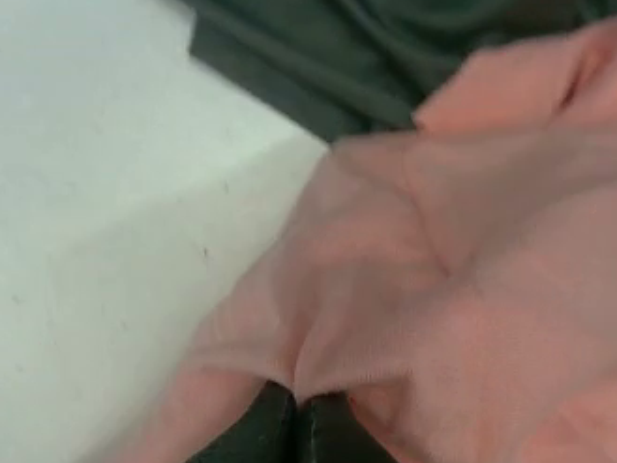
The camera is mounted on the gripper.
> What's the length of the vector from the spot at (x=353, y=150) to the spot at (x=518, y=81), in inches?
2.8 inches.
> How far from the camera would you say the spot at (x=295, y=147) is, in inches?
12.1 inches.
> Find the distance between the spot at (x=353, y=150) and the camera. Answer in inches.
10.8 inches.
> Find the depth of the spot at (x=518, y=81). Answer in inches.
11.2 inches.
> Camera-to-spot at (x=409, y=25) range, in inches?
11.6 inches.
